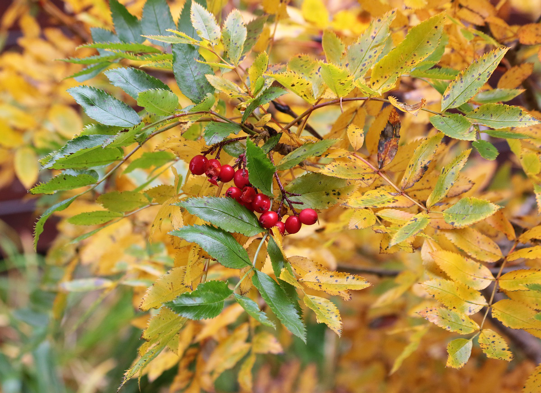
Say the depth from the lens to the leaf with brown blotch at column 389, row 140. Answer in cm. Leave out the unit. 24.0
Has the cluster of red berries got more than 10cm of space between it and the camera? yep
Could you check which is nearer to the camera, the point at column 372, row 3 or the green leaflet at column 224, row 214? green leaflet at column 224, row 214
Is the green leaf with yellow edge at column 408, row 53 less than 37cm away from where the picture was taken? yep
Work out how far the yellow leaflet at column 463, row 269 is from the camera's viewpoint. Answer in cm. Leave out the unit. 24.5
